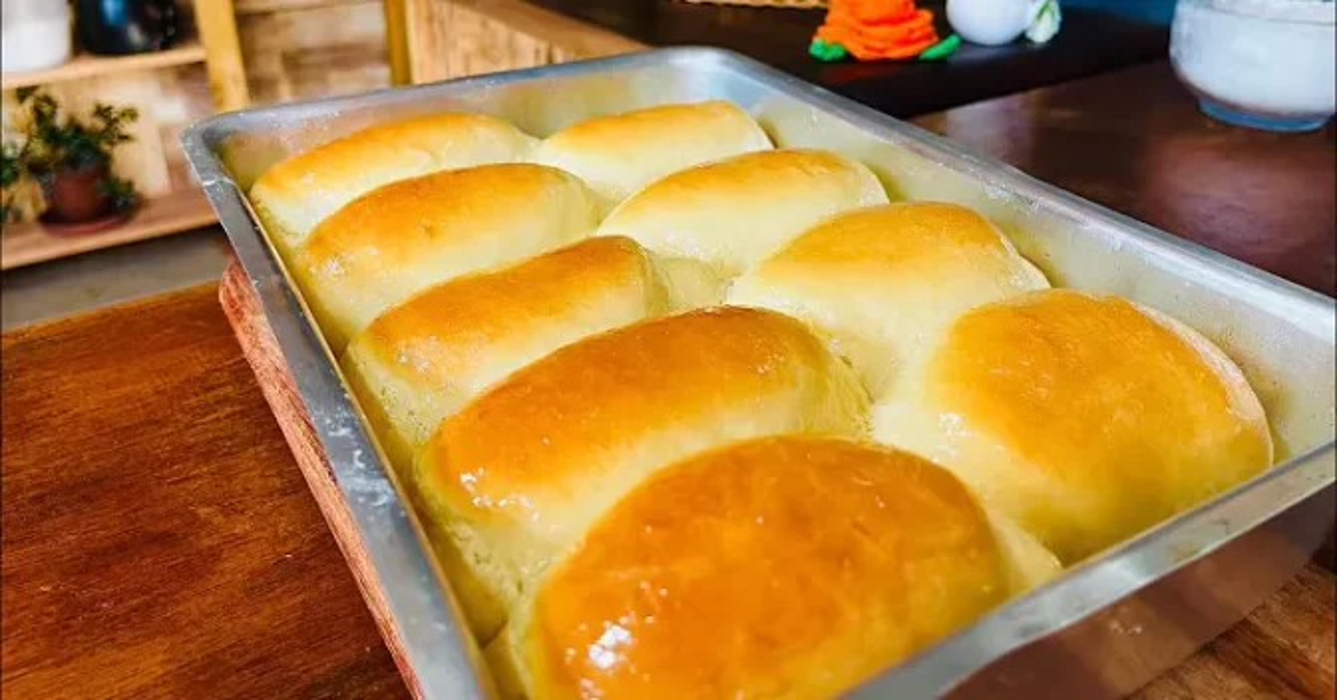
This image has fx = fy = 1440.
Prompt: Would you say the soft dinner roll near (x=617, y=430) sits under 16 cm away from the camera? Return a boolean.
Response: False

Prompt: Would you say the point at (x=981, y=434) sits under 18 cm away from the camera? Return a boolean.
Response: False

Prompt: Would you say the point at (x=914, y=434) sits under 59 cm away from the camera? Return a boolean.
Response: True

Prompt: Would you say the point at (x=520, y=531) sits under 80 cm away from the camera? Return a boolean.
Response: True

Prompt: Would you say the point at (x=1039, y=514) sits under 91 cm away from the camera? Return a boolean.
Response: True

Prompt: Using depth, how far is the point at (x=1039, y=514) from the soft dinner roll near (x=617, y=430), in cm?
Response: My estimate is 11.3 cm.

